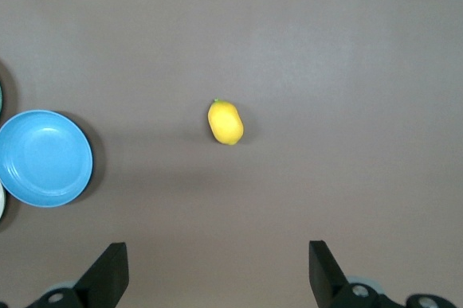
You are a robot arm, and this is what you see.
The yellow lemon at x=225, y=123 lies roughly 16.7 in from the fingertips.
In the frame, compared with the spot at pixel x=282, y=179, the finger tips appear lower.
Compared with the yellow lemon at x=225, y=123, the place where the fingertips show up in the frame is lower.
